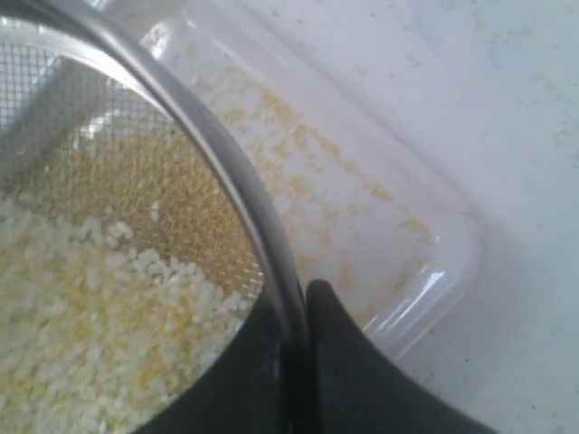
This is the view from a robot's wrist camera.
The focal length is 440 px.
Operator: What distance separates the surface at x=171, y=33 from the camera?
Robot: The surface at x=171, y=33 sits about 18.3 centimetres away.
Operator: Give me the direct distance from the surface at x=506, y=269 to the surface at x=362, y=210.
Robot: Somewhere around 6.3 centimetres.
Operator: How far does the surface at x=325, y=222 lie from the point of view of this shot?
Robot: It's about 18.6 centimetres away.
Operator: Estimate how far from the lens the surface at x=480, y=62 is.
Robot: Depth: 17.6 centimetres.
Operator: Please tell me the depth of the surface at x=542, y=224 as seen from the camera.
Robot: Approximately 18.0 centimetres.
